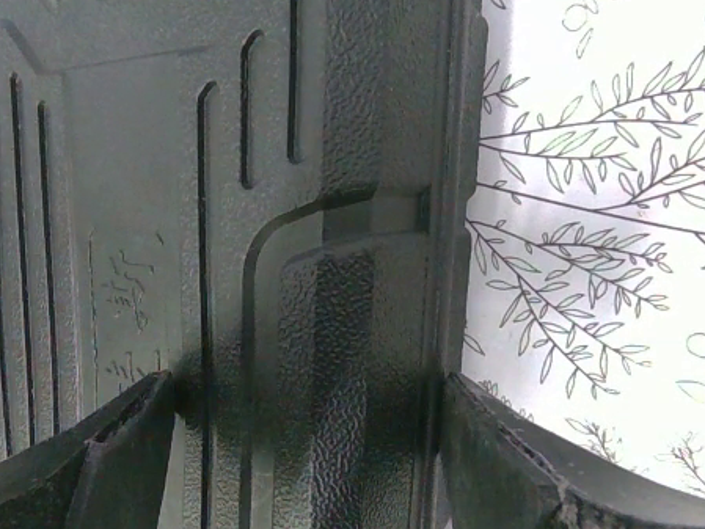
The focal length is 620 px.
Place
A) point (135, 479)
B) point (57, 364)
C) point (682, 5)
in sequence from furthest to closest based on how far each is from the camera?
point (57, 364) → point (682, 5) → point (135, 479)

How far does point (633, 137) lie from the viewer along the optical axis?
0.480ft

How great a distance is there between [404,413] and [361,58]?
0.228ft

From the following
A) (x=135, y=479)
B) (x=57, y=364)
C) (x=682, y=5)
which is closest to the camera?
(x=135, y=479)

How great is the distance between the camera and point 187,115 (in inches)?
5.14

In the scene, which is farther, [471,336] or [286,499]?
[471,336]

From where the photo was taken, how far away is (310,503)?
118 millimetres

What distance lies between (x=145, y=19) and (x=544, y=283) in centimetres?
11.4

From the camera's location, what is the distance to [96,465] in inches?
3.44

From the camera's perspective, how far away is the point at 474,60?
14.2 centimetres

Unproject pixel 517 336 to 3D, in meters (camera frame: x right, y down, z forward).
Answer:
(0.043, 0.019, 0.163)

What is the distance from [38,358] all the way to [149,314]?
54 millimetres

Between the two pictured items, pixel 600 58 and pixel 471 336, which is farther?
pixel 471 336

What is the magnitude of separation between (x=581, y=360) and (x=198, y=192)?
0.10 meters

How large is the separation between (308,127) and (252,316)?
3.9 centimetres

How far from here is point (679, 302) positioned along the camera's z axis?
144 millimetres

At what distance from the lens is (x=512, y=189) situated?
161 millimetres

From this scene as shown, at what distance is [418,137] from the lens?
12.1 cm

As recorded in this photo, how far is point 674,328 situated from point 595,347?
0.058 ft

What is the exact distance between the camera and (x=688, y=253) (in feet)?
0.47

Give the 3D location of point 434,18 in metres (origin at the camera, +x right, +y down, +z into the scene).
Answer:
(0.015, -0.047, 0.122)

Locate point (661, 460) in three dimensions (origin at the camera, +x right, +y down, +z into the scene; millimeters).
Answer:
(74, 47, 148)

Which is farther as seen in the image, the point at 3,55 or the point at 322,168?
the point at 3,55
